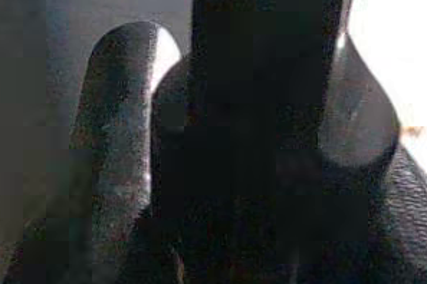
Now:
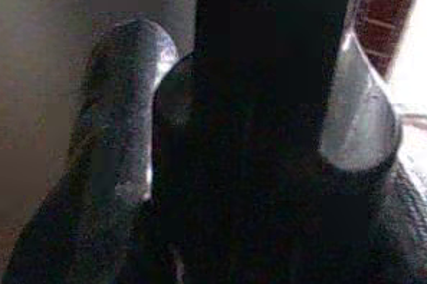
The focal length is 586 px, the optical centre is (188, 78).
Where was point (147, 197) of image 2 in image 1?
on the gripper
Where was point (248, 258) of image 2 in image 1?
on the gripper
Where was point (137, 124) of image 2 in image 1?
on the gripper
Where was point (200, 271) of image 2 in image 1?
on the gripper
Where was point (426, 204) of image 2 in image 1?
on the gripper
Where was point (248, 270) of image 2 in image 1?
on the gripper
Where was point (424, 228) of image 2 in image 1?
on the gripper
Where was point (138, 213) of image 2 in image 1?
on the gripper
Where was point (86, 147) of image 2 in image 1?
on the gripper
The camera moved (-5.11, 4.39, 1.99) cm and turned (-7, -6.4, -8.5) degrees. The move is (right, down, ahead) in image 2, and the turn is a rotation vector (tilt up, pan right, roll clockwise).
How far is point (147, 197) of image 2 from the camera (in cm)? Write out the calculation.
In image 1: it moves with the camera, so can't triangulate
Estimated depth ≈ 6.4 cm
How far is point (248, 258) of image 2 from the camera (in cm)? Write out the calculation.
In image 1: it moves with the camera, so can't triangulate
Estimated depth ≈ 5.8 cm
